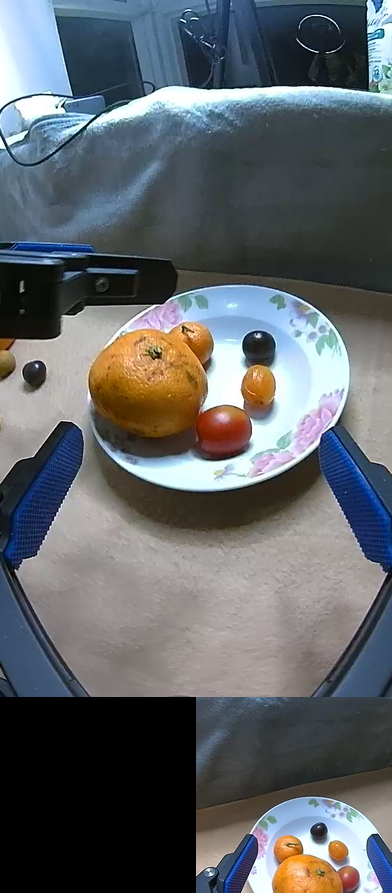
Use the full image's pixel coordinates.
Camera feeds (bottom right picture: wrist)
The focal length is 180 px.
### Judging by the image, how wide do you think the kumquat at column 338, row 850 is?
My estimate is 2.6 centimeters.

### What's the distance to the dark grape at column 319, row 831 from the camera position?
It's about 23.1 centimeters away.

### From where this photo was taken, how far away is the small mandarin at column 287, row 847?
About 19.5 centimeters from the camera.

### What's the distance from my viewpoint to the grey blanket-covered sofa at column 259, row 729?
Its depth is about 18.5 centimeters.

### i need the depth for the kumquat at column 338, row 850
The kumquat at column 338, row 850 sits about 21.3 centimeters away.

